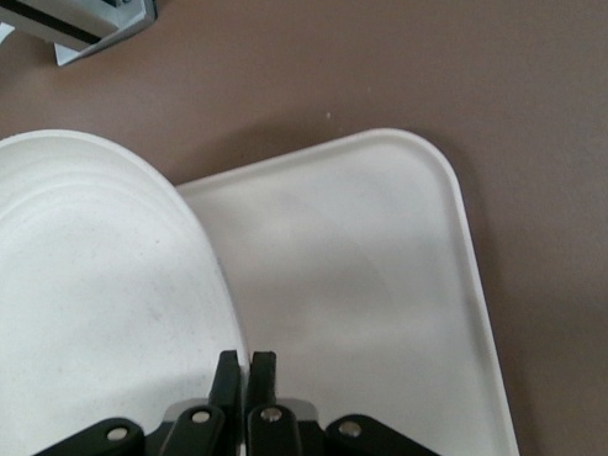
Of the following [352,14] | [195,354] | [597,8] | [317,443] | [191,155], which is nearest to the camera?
[317,443]

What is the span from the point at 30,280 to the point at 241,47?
0.161 m

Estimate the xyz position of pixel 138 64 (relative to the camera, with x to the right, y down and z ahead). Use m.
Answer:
(-0.104, -0.103, 0.290)

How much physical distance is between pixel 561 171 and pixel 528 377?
8.8cm

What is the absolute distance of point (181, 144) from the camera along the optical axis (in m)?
0.277

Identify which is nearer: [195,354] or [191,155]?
[195,354]

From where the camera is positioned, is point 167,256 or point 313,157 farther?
point 313,157

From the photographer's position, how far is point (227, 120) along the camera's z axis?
10.44 inches

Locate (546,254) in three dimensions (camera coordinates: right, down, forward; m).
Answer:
(0.102, 0.011, 0.205)

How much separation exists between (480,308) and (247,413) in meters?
0.125

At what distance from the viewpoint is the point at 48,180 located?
0.188 metres

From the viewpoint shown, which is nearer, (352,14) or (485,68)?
(485,68)

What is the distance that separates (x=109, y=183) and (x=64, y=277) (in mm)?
47

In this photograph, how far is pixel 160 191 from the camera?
0.529 ft

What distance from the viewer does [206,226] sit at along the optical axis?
10.43 inches

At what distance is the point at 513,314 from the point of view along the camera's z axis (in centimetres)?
21.1

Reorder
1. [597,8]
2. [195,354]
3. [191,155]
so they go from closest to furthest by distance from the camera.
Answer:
[195,354], [597,8], [191,155]

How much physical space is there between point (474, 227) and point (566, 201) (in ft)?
0.124

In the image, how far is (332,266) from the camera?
23.7 cm

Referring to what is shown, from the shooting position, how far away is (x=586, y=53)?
0.651ft

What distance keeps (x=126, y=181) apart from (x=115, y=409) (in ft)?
0.295

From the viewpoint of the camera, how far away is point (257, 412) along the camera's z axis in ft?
0.397

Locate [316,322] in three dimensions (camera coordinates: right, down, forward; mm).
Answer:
(6, 47, 241)
